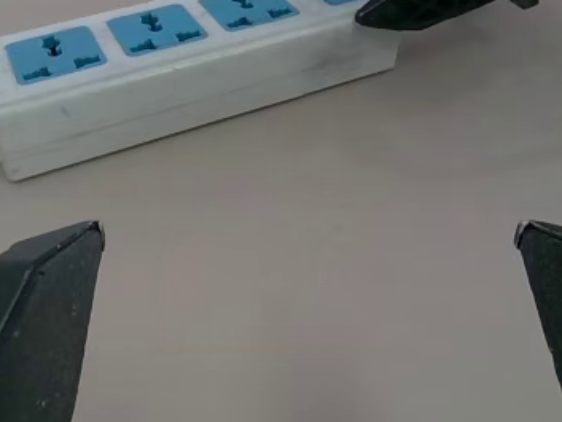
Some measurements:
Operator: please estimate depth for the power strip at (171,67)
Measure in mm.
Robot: around 238 mm
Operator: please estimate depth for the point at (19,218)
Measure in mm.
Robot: around 228 mm
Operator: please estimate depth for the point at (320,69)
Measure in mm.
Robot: around 273 mm
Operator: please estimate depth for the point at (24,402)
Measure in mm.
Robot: around 68 mm
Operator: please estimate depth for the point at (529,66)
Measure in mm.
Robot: around 310 mm
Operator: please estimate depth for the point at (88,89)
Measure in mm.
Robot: around 227 mm
